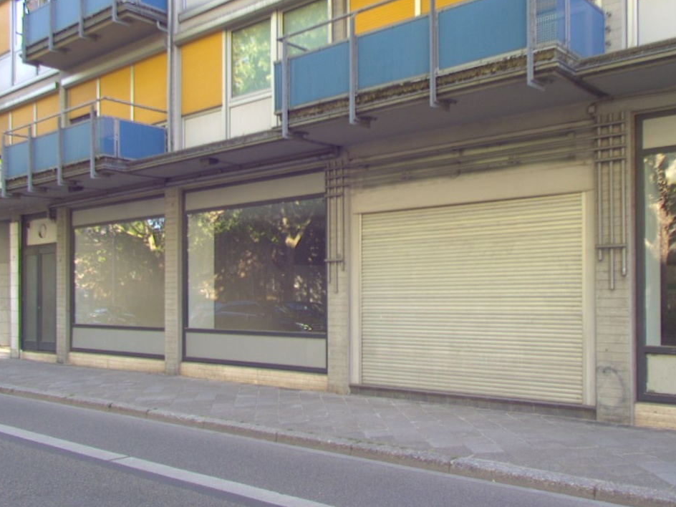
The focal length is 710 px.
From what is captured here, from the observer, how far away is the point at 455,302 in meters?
9.39

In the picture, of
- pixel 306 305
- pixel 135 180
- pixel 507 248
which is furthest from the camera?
pixel 306 305

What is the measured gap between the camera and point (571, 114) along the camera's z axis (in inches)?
333

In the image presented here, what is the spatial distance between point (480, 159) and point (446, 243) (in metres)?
1.15

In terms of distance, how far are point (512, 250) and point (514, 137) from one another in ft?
4.37

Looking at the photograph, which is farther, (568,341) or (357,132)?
(357,132)

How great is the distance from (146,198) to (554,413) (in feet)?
29.0

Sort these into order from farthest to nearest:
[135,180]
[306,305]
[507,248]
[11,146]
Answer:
[306,305] → [11,146] → [135,180] → [507,248]

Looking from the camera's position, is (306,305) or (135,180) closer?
(135,180)

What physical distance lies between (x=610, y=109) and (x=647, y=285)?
1950 mm

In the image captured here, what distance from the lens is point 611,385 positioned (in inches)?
314

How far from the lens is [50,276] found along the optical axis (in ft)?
52.9

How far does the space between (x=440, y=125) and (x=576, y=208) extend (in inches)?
81.1

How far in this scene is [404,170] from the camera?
32.7ft

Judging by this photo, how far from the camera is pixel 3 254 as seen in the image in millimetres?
18512

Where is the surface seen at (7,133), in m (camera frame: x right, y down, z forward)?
(-8.27, -2.90, 17.74)

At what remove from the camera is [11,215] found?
56.7 ft

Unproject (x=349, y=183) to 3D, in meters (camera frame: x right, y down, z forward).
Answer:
(0.16, -0.98, 10.37)

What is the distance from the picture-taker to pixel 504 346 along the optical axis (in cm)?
890

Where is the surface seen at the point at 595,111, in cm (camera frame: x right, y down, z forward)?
(290, -155, 826)

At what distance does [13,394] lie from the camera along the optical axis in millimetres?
12096

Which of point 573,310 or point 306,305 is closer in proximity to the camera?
point 573,310

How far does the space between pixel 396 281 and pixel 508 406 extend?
229 centimetres
